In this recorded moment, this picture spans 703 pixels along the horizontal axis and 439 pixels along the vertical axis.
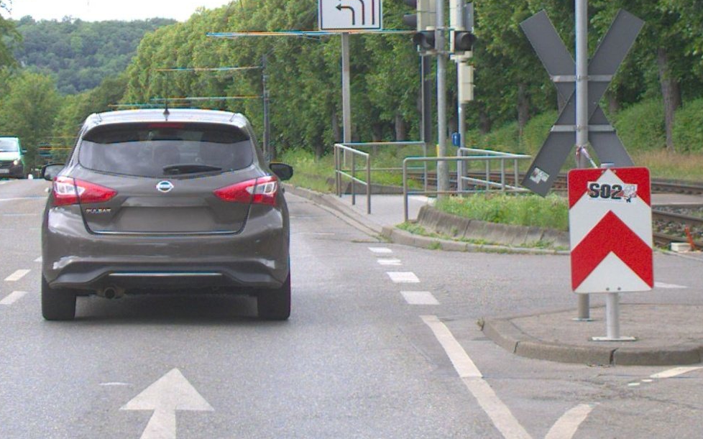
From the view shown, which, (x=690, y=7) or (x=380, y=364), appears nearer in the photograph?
(x=380, y=364)

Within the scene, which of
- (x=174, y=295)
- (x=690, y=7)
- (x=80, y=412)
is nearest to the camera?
(x=80, y=412)

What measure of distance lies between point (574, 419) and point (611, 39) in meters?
61.8

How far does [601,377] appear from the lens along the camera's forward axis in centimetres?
1464

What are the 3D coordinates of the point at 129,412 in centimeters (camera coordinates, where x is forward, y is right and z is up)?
(1214, -110, -95)

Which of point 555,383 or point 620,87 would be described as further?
point 620,87

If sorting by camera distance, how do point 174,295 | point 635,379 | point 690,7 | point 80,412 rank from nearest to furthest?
point 80,412, point 635,379, point 174,295, point 690,7

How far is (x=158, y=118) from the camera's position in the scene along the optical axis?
17.1 meters

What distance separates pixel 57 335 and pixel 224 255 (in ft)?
4.05

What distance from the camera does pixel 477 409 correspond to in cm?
1242

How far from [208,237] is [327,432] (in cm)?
504

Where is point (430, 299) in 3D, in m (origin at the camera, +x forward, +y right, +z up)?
(19.84, 0.64, -0.63)

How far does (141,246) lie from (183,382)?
302cm

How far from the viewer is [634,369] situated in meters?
14.5

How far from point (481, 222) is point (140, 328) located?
13.6m

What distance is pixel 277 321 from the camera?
56.2 feet

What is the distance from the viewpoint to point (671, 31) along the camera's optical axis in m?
66.3

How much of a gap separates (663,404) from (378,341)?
3592 millimetres

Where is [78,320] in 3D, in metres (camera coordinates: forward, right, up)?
(16.85, -1.87, -0.69)

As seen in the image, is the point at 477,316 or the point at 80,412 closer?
the point at 80,412

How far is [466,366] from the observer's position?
1450 centimetres

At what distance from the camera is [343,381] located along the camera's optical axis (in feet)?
45.2

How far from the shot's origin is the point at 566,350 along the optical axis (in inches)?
577
